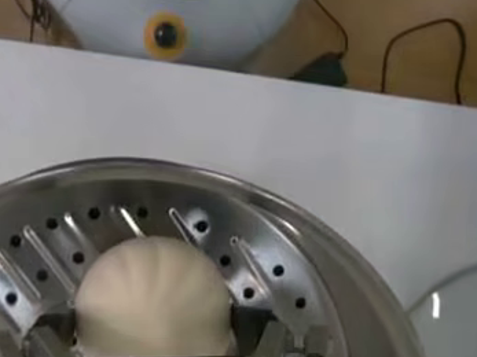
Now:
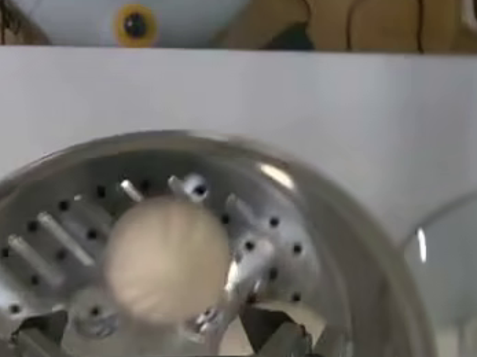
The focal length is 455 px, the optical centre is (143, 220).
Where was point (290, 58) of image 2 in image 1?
[320, 92]
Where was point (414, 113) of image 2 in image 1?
[444, 166]
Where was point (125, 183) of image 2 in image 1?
[122, 208]
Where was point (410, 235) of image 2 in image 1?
[423, 298]
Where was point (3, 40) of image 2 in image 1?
[31, 34]
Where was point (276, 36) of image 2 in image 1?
[309, 63]
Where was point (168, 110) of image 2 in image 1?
[183, 130]
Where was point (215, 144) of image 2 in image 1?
[221, 186]
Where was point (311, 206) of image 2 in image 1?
[320, 262]
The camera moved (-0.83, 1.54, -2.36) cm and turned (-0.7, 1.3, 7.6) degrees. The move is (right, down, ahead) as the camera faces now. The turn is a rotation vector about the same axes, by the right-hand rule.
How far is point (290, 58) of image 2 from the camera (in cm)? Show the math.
Match in image 1: (320, 92)
Lens distortion: small
With the camera's turn undone = (320, 92) rotated by (0.7, -1.3, -7.6) degrees = (290, 66)
Parallax in y = 66 - 58 = 8 px, too small to triangulate
Depth: about 44.0 cm
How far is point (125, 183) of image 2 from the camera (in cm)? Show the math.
Match in image 1: (122, 208)
Lens distortion: small
With the camera's turn undone = (122, 208) rotated by (0.7, -1.3, -7.6) degrees = (110, 206)
Parallax in y = 206 - 183 = 23 px
Pixels from centre = 206 - 220 = -14 px
Depth = (focal length * move down - pixels from centre * move ahead) / parallax = (455 * 1.54 - (-14) * (-2.36)) / 23 = (700.7 - 33.04) / 23 = 667.66 / 23 = 29.0 cm
